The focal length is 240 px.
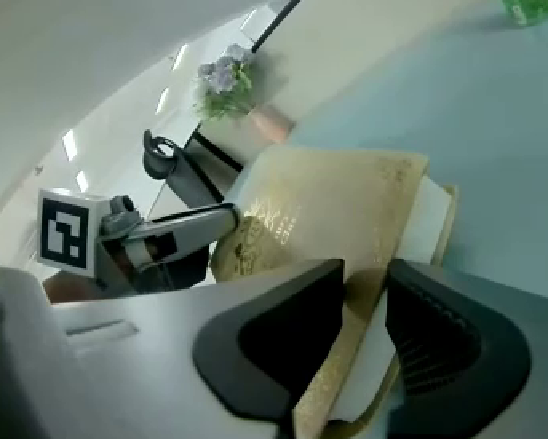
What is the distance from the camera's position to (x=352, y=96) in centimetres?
45.6

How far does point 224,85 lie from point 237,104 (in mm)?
91

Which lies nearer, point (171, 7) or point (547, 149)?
point (547, 149)

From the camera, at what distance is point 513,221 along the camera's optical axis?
104 mm

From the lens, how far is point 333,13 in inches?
15.50

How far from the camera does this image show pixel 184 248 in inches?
9.32

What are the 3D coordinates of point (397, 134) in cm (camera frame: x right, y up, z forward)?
(14.8, 10.1, 25.6)

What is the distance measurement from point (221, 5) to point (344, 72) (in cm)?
374.5

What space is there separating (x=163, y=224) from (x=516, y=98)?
1.148ft

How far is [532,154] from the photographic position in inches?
3.88

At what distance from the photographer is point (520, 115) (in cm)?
11.2

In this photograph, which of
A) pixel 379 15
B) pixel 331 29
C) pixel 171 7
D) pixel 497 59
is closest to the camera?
pixel 497 59

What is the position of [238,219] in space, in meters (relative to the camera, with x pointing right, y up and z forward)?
(-0.034, 0.000, 0.249)

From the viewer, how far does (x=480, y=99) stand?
156 millimetres

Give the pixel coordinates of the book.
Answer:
[320,200]

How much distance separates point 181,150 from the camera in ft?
2.989

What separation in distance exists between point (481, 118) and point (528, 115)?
0.047m

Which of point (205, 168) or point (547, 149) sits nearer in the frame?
point (547, 149)
